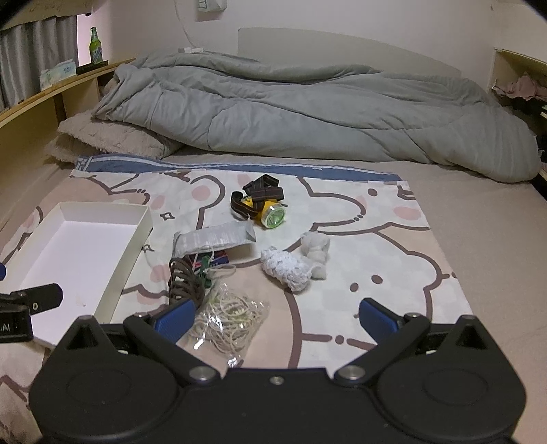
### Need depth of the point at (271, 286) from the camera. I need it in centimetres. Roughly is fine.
38 centimeters

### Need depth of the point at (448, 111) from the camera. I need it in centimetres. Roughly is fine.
73 centimeters

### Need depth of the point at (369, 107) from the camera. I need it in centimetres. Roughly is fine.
69 centimeters

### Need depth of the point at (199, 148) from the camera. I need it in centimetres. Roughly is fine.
78 centimeters

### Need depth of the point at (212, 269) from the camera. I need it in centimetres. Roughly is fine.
40 centimeters

